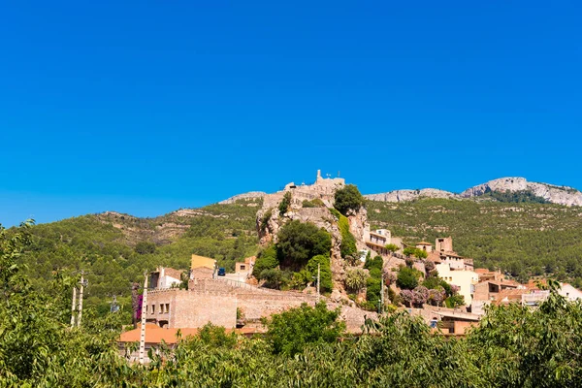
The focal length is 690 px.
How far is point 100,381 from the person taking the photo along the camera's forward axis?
16094 millimetres

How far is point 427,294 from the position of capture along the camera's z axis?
69.2m

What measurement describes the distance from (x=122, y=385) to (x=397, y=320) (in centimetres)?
944

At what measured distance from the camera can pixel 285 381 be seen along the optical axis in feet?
66.4

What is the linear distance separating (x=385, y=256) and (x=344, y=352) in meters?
51.5

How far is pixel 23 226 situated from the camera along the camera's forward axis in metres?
20.2

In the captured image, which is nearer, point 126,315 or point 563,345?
point 563,345

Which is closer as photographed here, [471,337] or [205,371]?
[205,371]

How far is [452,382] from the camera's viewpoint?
1847cm

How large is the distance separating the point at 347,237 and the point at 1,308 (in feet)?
177

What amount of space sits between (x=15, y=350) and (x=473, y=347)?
18.6 metres

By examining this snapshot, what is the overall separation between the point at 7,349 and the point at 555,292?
44.3ft

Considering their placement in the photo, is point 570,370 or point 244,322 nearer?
point 570,370

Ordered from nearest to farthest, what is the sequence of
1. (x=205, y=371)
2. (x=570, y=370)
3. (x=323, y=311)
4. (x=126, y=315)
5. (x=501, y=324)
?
(x=570, y=370), (x=205, y=371), (x=501, y=324), (x=323, y=311), (x=126, y=315)

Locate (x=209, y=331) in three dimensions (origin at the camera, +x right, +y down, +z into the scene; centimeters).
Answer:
(-532, 891, 4450)

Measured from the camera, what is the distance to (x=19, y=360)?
16188 mm

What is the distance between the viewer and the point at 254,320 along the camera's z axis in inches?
2101

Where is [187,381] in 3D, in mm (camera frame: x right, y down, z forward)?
(-2324, 4223, 15414)

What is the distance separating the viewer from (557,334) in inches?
623

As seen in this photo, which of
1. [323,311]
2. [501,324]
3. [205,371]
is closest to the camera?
[205,371]

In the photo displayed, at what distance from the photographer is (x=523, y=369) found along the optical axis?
17109mm

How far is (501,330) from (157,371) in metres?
14.1

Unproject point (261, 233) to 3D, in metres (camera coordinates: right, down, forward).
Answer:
(-3.20, 4.25, 74.12)
